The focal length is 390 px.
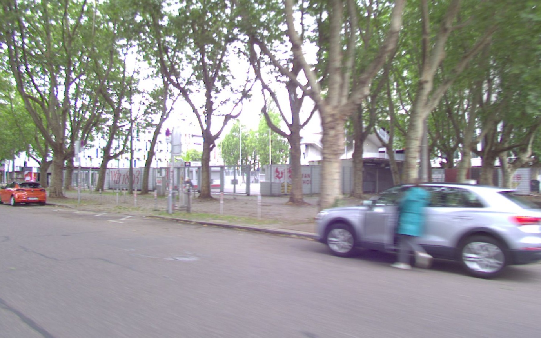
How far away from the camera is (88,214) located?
18013mm

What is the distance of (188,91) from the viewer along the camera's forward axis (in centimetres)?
3220

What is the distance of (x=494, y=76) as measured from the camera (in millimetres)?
22655

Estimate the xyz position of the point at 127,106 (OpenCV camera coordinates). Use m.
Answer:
(-15.36, -6.53, 41.95)

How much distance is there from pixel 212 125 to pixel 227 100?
7.02 metres

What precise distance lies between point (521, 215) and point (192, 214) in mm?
13727

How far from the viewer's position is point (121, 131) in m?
46.9

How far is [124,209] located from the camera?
68.6 ft

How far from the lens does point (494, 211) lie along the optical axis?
21.3ft

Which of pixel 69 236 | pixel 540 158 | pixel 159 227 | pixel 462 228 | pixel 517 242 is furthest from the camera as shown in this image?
pixel 540 158

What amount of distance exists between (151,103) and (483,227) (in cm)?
4190

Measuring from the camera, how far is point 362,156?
71485 mm

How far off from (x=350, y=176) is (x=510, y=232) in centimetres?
3023

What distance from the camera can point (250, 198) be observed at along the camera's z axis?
3171cm

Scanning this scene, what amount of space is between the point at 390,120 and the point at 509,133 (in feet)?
34.1

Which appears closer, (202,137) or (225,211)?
(225,211)

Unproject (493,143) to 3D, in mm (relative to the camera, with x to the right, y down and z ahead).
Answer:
(15248, -1681, 26939)

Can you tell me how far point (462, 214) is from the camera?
6.68 metres

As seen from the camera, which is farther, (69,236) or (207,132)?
(207,132)

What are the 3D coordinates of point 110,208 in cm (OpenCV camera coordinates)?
(-900, 213, 2189)

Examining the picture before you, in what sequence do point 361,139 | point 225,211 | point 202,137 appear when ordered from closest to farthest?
point 225,211 → point 202,137 → point 361,139

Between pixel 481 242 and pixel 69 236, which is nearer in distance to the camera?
pixel 481 242

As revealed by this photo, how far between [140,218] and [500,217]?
13471 millimetres
